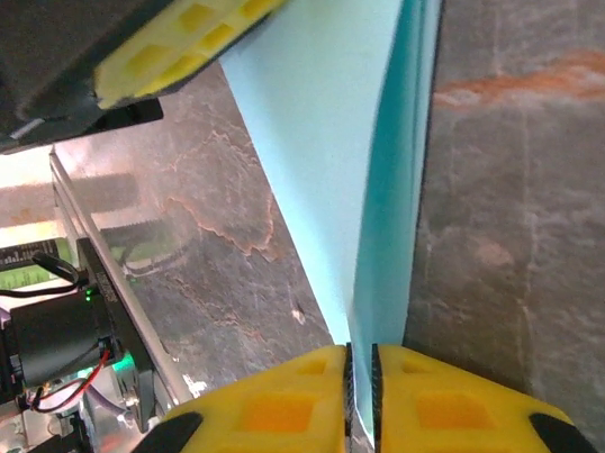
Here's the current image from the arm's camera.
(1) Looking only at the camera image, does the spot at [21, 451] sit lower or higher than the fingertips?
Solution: lower
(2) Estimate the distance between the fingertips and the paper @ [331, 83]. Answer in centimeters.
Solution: 6.0
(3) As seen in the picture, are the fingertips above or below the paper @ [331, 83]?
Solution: below
